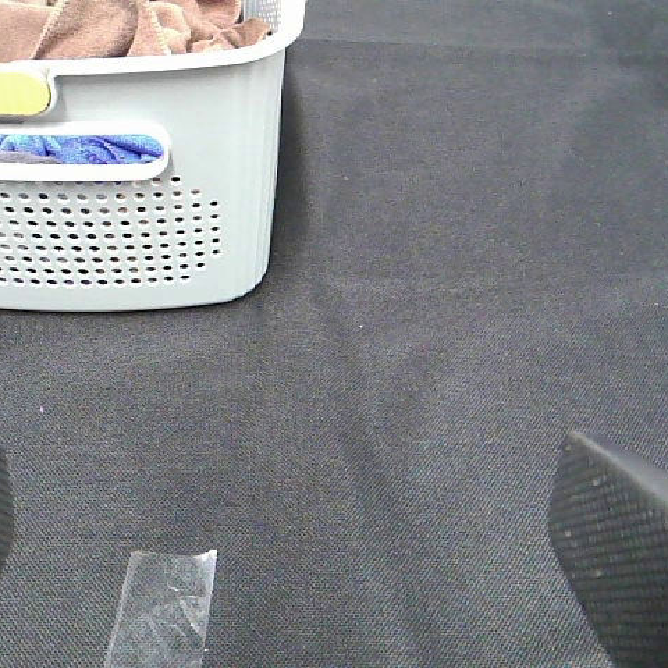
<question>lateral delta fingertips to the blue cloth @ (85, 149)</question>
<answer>left 4.0 in</answer>
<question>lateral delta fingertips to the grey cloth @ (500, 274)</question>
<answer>right 6.0 in</answer>
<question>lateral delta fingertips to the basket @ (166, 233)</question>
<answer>left 2.4 in</answer>
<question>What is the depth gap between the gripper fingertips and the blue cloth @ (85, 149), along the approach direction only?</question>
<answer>11.0 in</answer>
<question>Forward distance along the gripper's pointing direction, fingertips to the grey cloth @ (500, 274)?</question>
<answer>13.3 in</answer>
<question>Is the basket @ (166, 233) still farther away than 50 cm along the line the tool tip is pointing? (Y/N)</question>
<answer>N</answer>
